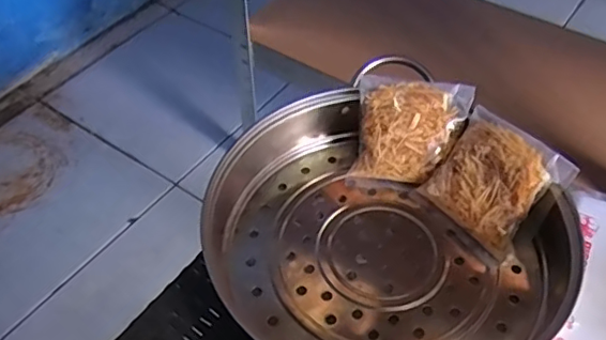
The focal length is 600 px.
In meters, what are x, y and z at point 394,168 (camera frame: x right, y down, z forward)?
(0.077, -0.001, 0.505)

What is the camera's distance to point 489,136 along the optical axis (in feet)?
1.56

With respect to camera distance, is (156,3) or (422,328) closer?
(422,328)

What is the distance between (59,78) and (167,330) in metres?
0.97

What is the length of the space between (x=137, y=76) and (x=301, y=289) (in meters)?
0.98

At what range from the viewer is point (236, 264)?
46.7 centimetres

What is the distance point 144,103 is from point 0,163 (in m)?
0.31

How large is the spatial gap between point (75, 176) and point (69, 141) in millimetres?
100

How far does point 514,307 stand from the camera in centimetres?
44.0

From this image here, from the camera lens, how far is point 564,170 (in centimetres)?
44.6

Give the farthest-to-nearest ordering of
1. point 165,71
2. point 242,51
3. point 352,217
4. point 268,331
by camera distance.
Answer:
point 165,71 → point 242,51 → point 352,217 → point 268,331

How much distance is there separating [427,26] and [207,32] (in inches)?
23.32

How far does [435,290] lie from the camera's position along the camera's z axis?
45.5 centimetres

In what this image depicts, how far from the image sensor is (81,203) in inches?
41.30

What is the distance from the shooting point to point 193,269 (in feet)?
1.54

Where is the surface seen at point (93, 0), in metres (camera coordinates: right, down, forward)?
(-0.459, -0.372, 1.322)

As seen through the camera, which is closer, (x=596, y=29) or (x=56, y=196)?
(x=56, y=196)

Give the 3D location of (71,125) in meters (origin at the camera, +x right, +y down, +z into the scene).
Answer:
(-0.457, -0.088, 1.190)

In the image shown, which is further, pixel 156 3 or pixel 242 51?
pixel 156 3

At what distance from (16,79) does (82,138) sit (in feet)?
0.73

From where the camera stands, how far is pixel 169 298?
0.46 metres

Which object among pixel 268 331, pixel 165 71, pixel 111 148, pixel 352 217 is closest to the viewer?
pixel 268 331

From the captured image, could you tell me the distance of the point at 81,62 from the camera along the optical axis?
1302mm
